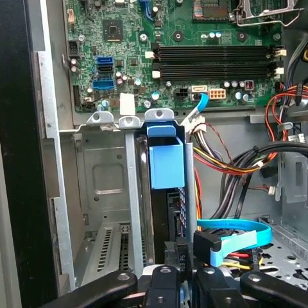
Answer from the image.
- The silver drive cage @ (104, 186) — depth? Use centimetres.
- Around 31.2 cm.
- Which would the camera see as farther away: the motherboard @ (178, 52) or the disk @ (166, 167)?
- The motherboard.
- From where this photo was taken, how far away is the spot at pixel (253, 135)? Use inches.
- 12.7 in.
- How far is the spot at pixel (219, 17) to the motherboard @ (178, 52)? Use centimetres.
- Around 6.6 cm, point to point.
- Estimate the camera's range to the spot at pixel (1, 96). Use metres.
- I'd say 0.128 m.
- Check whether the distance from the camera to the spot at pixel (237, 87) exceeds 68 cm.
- No
